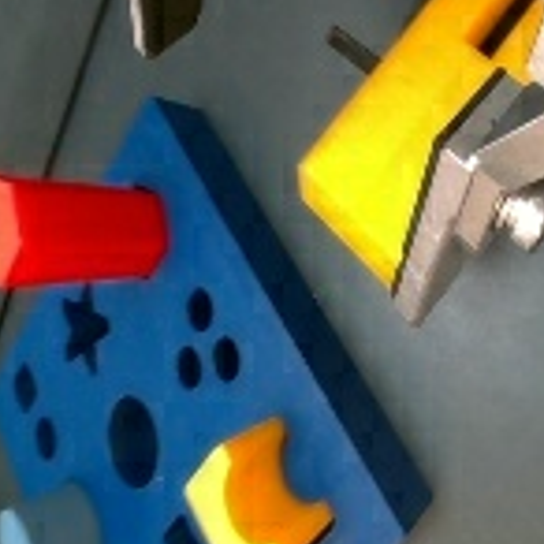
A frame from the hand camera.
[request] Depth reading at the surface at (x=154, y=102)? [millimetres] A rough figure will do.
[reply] The camera is 341 millimeters from the surface at (x=154, y=102).
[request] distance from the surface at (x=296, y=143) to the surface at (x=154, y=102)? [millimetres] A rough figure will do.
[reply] Approximately 86 millimeters.
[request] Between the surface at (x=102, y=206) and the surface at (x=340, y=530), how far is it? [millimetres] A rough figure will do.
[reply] roughly 172 millimeters
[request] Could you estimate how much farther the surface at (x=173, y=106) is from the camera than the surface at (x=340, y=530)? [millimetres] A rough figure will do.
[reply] Around 65 millimeters deeper.
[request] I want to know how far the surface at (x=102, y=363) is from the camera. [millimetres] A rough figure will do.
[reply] Roughly 369 millimeters.
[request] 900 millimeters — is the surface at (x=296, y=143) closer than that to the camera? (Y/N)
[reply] Y
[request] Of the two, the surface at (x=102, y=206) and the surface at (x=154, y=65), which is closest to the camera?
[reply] The surface at (x=102, y=206), it seems.
